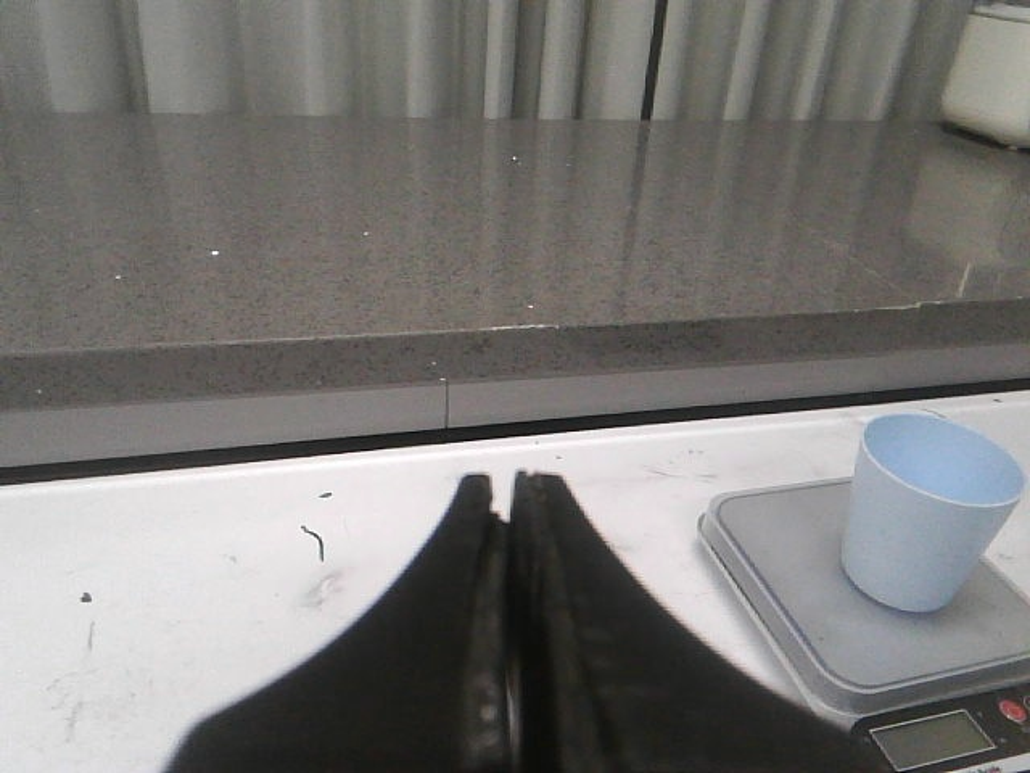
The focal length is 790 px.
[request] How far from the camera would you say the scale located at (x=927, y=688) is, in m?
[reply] 0.382 m
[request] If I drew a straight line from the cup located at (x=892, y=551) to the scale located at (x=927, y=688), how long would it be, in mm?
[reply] 65 mm
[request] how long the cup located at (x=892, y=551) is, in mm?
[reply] 99 mm
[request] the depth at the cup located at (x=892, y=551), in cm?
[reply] 39.4 cm
